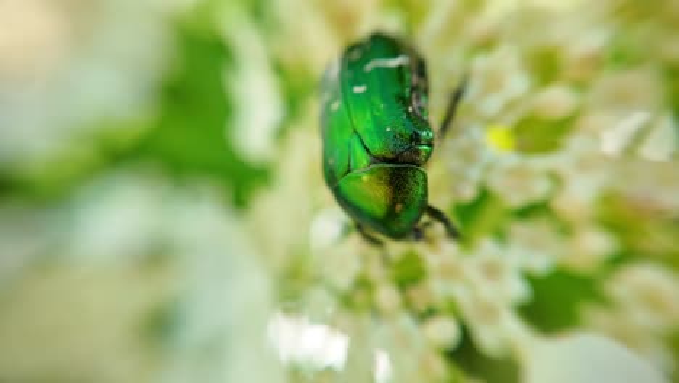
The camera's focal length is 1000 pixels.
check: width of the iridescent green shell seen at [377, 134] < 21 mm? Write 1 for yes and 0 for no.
1
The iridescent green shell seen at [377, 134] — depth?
8.5 cm
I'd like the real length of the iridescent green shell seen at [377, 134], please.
1.7 cm
